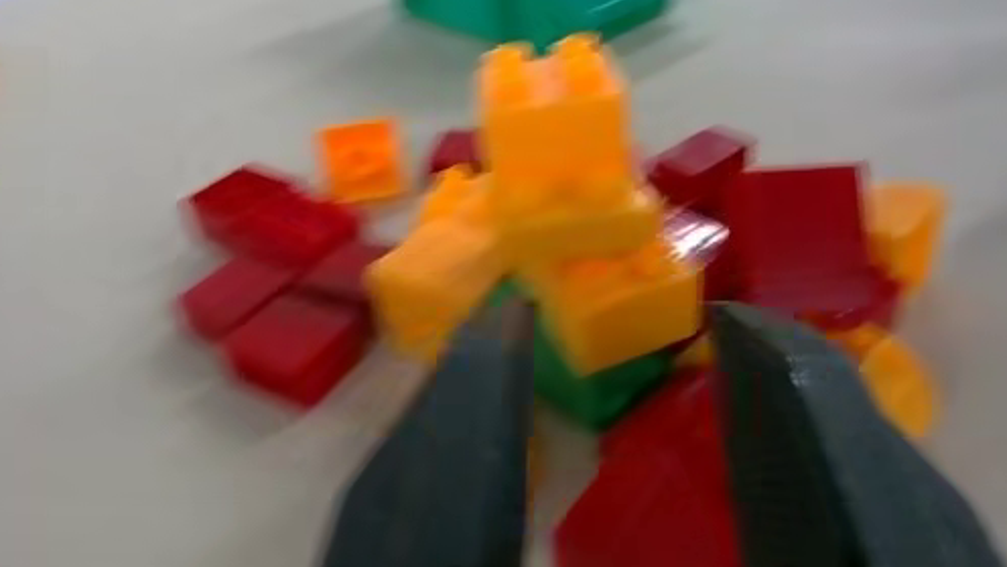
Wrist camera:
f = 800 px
I'm about to grab the yellow brick at (x=614, y=309). How wide is it, in m? Format: JSON Answer: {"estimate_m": 0.024}
how long is the thing, the yellow brick at (x=614, y=309)
Answer in m. Format: JSON Answer: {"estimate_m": 0.037}
